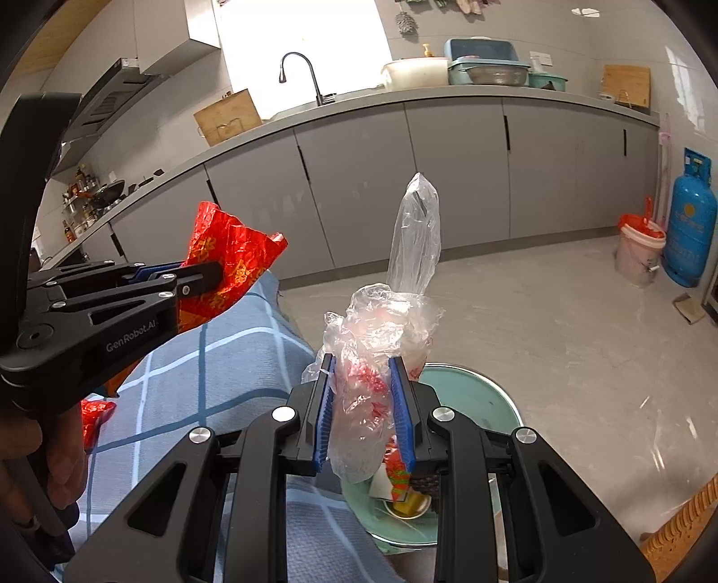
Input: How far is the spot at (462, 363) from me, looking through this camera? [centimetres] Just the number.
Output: 80.2
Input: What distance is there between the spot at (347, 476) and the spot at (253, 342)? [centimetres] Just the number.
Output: 22.1
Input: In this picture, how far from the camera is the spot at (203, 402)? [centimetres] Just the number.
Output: 23.8
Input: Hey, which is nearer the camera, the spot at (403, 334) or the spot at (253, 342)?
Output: spot at (403, 334)
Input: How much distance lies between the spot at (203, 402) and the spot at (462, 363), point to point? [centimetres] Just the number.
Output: 74.7
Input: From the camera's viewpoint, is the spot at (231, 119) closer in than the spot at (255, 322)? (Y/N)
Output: N
